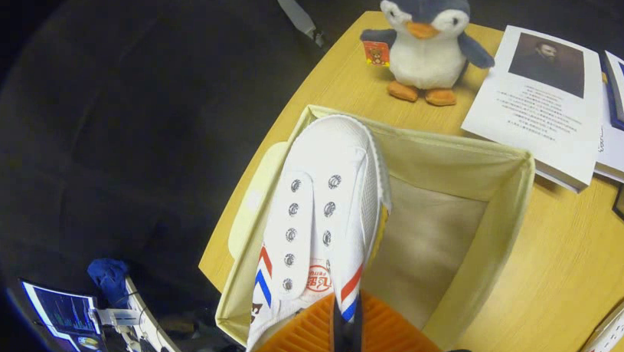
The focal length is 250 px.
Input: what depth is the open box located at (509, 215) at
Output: Its depth is about 13.6 cm.
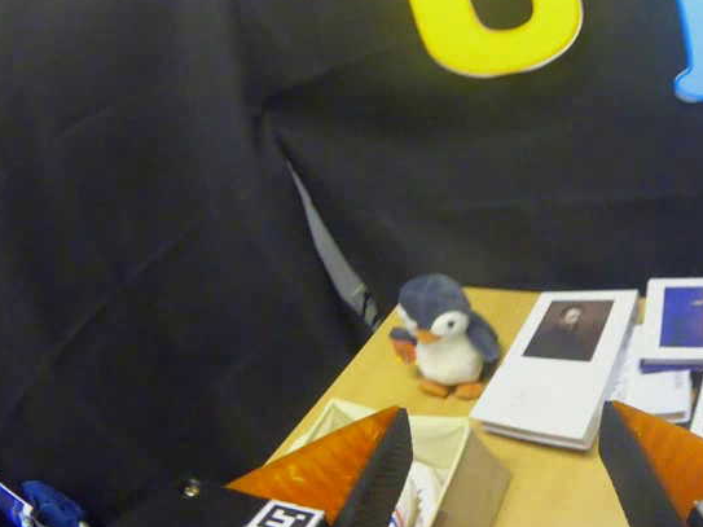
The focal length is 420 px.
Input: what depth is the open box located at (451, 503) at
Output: Its depth is about 33.6 cm.
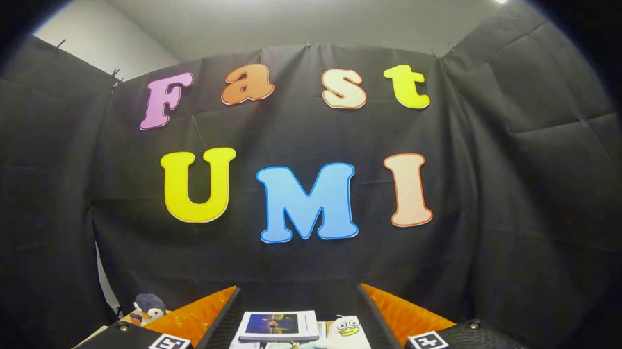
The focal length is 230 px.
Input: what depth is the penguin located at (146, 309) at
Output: Its depth is about 41.5 cm.
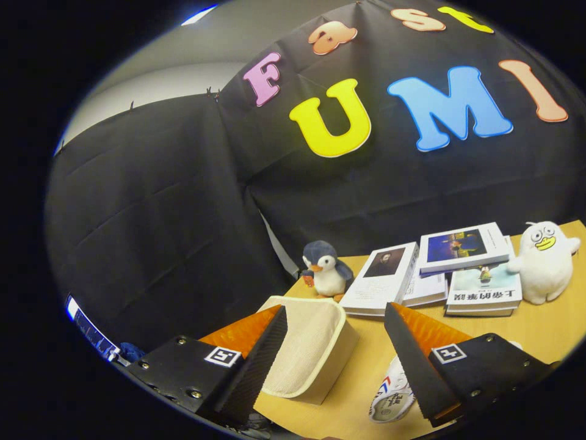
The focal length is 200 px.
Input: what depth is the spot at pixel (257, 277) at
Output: Its depth is about 118.9 cm.
